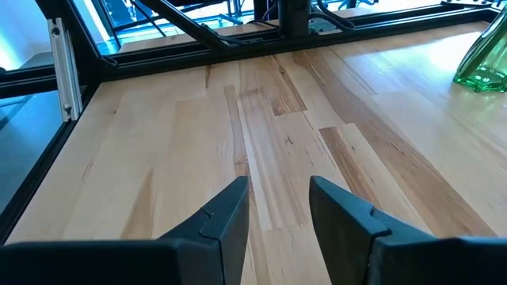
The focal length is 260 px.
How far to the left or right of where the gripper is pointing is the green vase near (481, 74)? right: 274 mm
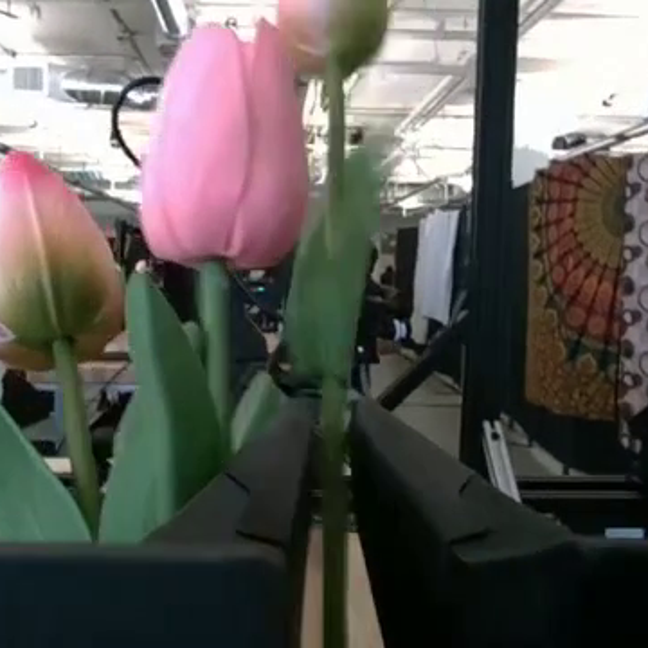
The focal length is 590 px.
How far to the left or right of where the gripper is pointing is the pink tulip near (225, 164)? left: 20 mm
